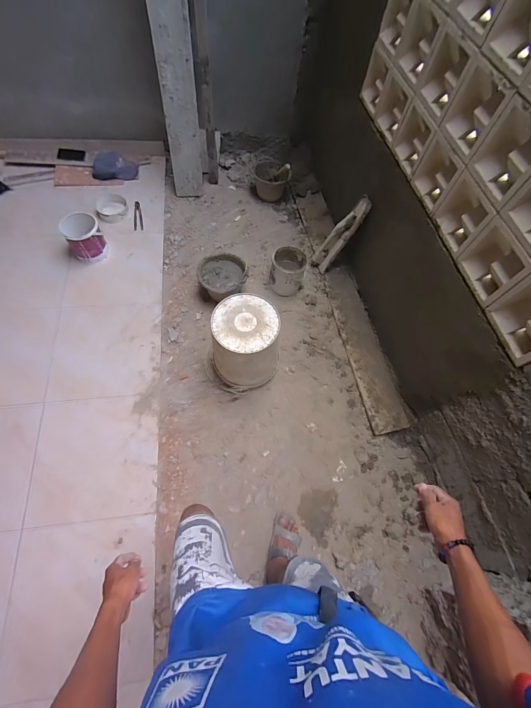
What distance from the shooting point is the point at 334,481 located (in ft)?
4.169

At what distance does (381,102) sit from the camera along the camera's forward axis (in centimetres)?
123.6

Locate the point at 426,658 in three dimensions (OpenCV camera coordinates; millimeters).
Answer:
(550, 1041, 1061)

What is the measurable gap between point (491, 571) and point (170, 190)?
91.14 inches

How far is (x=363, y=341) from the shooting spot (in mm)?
1506

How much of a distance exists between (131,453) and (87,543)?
34.2 centimetres

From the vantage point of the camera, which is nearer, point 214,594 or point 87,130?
point 214,594

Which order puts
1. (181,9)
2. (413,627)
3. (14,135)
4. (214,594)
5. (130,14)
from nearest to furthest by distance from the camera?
(214,594) < (413,627) < (181,9) < (130,14) < (14,135)

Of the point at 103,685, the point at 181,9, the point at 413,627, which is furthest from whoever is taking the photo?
the point at 181,9

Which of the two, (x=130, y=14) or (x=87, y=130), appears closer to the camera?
(x=130, y=14)

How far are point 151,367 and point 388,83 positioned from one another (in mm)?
1495

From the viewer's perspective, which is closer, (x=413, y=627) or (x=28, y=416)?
(x=413, y=627)

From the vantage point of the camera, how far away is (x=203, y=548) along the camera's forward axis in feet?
2.081

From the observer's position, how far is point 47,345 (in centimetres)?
142.2

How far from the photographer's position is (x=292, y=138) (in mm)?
1847

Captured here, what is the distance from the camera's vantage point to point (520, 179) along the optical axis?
2.582 feet

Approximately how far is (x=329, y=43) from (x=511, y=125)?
113.8 cm

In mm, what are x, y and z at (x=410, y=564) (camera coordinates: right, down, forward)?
(544, 793, 1166)

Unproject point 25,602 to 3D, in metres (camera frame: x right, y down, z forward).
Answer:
(-0.828, 0.857, 1.070)

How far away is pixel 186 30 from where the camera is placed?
128.5 cm

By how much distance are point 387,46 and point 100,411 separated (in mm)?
1813

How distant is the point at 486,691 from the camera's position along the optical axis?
36.1 centimetres

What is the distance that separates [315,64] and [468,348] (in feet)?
5.167
